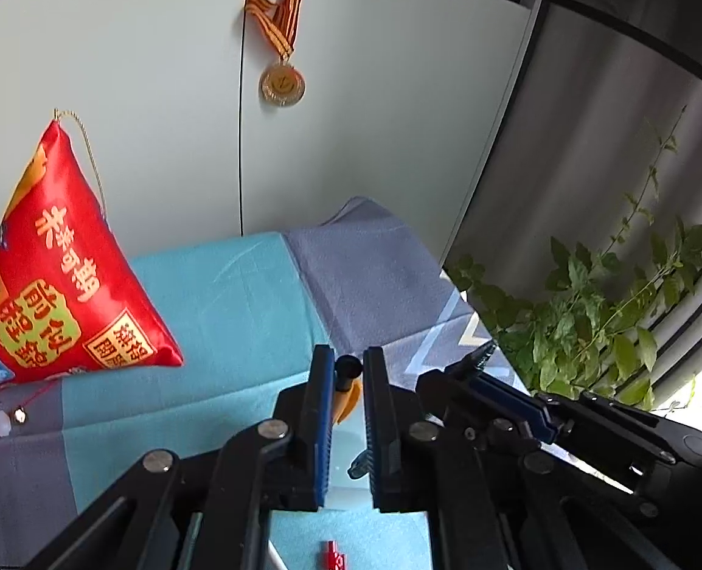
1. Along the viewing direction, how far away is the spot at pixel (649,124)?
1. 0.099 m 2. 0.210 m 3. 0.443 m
3
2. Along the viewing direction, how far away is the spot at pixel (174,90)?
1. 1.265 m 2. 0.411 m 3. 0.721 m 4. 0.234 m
2
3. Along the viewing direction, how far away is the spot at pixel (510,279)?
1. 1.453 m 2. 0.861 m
2
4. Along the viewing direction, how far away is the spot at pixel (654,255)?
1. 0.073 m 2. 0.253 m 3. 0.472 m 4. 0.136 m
3
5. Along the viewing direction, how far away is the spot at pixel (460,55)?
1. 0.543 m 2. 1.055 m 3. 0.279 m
1
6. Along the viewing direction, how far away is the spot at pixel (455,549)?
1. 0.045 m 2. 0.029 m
1
